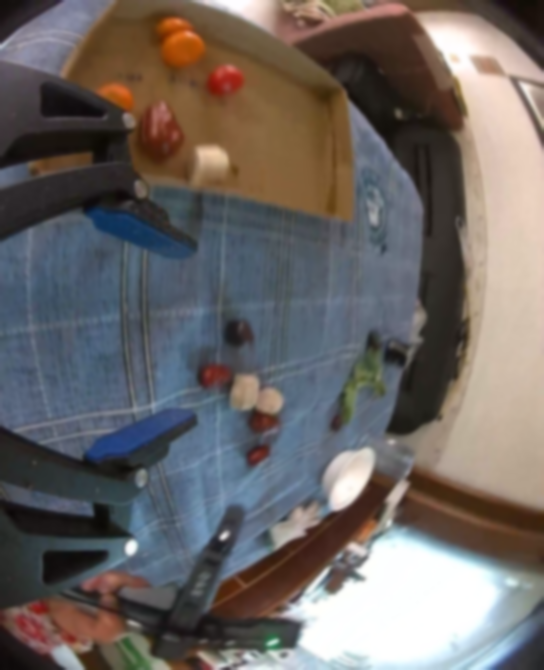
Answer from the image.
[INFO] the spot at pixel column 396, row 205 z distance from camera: 434 millimeters.
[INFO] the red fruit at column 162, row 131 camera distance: 119 millimeters.
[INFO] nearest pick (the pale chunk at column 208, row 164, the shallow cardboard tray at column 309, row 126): The pale chunk.
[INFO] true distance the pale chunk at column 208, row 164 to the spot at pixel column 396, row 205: 454 millimeters.
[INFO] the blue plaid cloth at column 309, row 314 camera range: 303 millimeters.
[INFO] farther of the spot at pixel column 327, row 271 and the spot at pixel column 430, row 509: The spot at pixel column 430, row 509.
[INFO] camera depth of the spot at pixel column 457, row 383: 1171 millimeters.
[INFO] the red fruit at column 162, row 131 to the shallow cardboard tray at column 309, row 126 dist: 199 millimeters.
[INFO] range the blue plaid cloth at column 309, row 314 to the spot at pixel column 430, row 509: 1268 millimeters.
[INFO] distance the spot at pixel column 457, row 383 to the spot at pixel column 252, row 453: 1468 millimeters.
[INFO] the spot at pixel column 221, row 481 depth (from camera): 265 millimeters.
